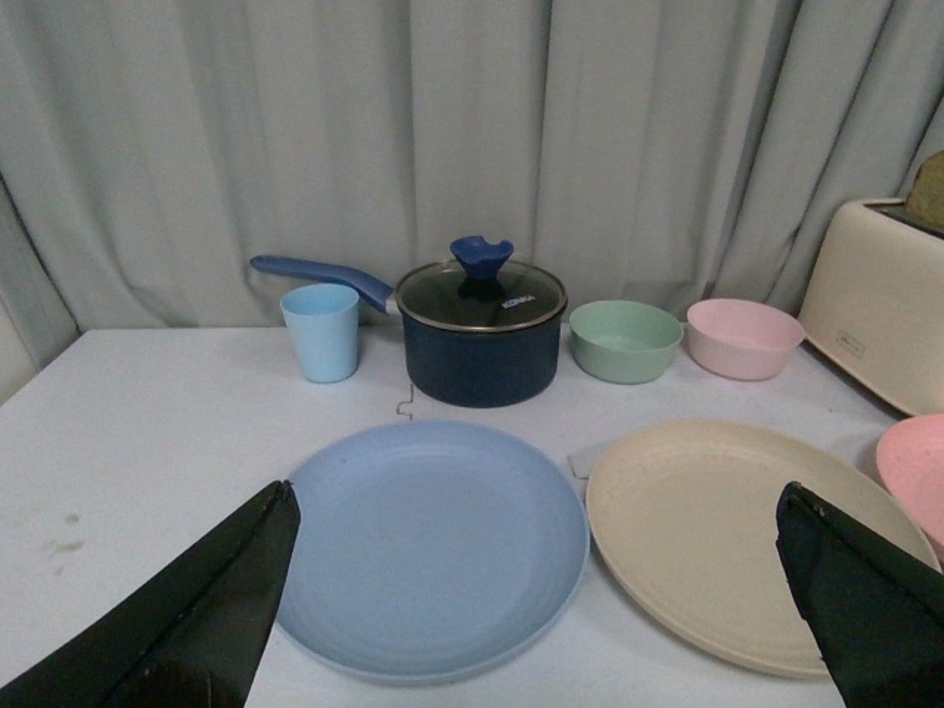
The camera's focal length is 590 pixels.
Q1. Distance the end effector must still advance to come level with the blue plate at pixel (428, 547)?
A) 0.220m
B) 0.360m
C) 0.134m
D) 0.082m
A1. A)

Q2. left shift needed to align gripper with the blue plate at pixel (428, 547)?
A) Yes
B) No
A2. A)

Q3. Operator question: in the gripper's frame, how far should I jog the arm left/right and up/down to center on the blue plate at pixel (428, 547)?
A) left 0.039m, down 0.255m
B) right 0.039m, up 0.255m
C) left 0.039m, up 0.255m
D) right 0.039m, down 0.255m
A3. A)

